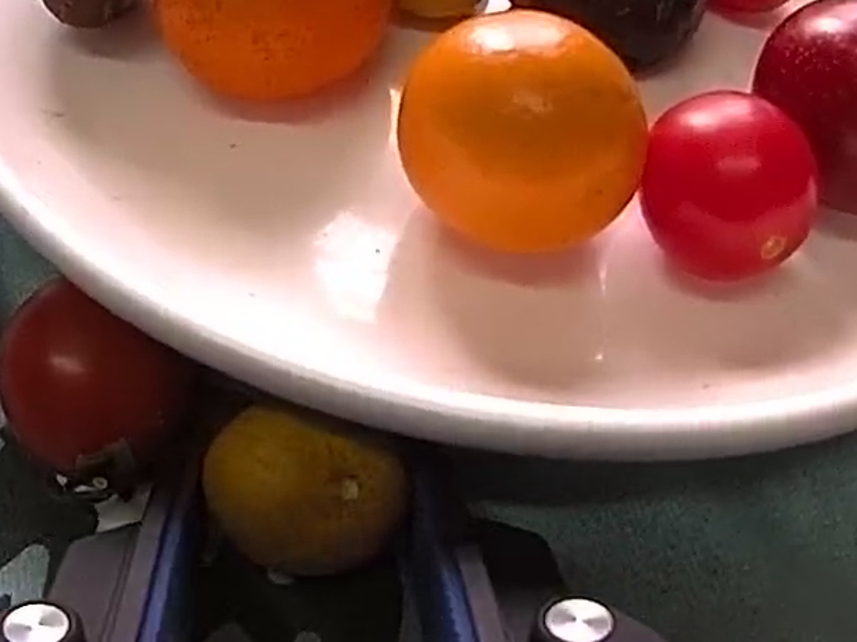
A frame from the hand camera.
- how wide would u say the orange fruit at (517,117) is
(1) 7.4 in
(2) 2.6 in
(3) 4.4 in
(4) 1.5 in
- 4
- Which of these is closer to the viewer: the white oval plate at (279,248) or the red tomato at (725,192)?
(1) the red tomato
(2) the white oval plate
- 1
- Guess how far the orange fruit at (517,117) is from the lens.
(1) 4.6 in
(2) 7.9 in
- 1
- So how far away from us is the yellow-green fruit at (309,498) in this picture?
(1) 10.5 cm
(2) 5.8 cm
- 1
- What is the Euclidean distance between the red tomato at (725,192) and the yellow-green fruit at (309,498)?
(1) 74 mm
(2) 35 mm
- 1
